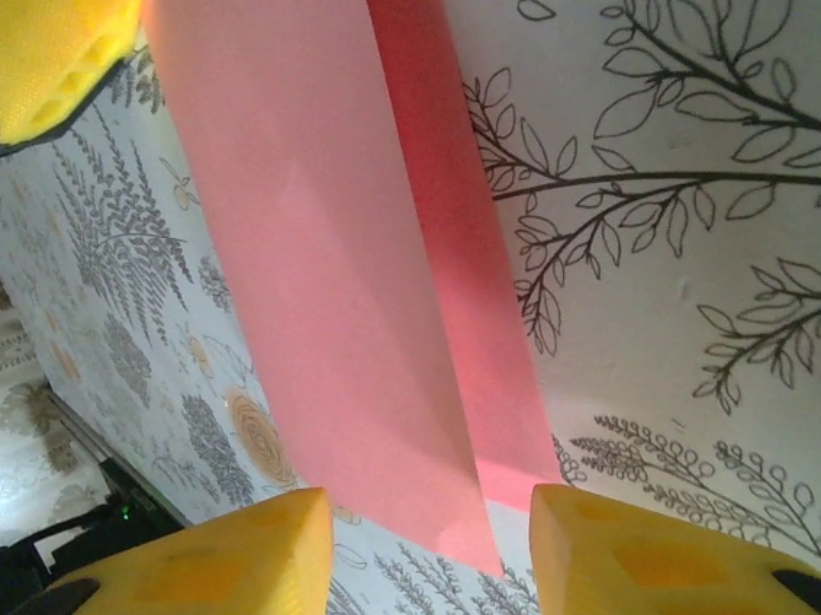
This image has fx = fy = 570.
[INFO] Vertical direction from the gripper axis to the sheet at x=718, y=253 in wrist view: up
[INFO] shift to point the jaws at the paper at x=509, y=428: right: 1.5 cm; up: 0.5 cm
[INFO] L/R offset from the gripper to the sheet at x=718, y=253: right: 3.4 cm
[INFO] jaw tips to the paper at x=509, y=428 forward along the gripper's pointing direction: 1.6 cm
